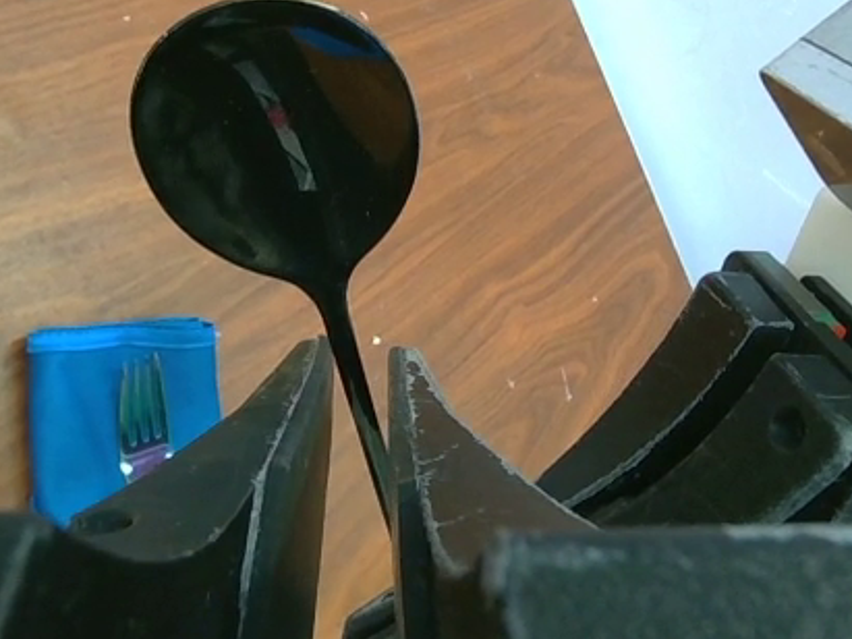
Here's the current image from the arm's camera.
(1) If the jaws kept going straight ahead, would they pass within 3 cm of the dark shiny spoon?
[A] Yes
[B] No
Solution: B
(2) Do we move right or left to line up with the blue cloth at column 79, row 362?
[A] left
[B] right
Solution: A
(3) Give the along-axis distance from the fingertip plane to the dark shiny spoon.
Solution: 1.3 cm
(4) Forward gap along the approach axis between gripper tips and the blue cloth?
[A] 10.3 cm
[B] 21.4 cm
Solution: A
